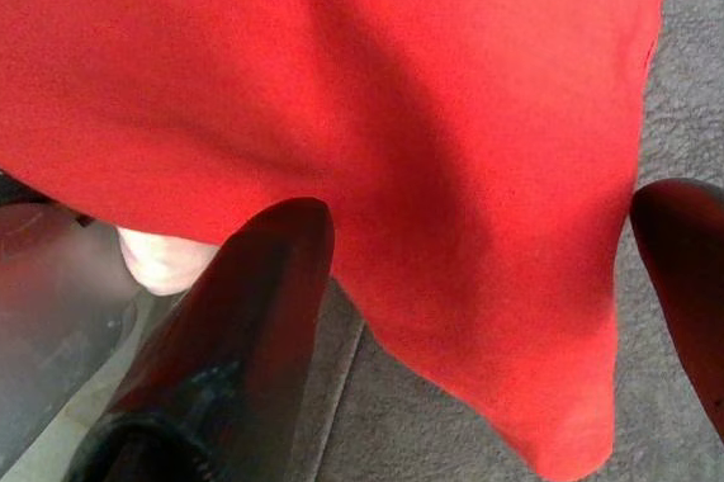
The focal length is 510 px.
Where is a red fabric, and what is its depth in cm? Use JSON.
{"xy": [415, 56], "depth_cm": 7.8}
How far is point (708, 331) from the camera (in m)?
0.077
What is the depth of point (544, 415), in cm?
10.5
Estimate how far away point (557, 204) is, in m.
0.088
